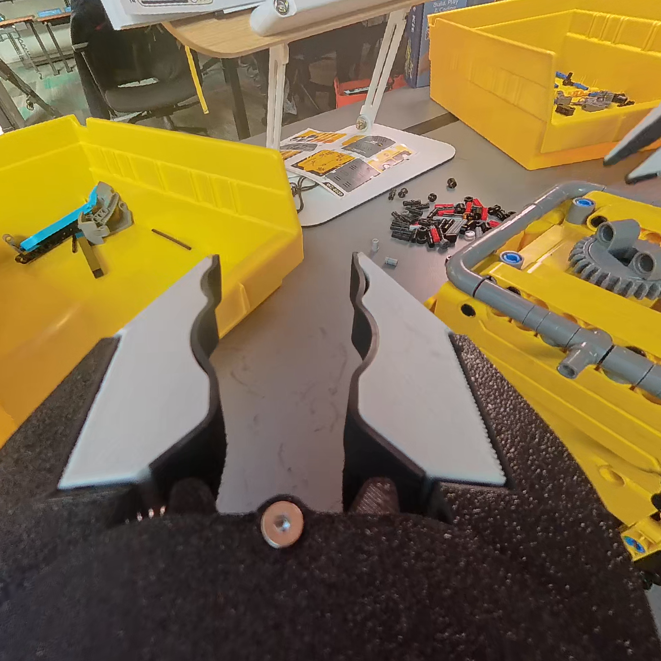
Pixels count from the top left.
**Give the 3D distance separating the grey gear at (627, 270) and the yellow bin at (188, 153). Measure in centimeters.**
They're about 26.7 centimetres apart.

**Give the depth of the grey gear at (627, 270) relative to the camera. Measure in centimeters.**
The grey gear at (627, 270) sits about 12.0 centimetres away.

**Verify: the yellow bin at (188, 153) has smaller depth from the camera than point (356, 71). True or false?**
True.

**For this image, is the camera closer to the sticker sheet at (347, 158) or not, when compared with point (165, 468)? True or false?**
False.

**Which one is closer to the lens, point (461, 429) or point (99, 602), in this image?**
Looks like point (99, 602).

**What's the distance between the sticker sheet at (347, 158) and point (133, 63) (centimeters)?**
I get 214.8 centimetres.

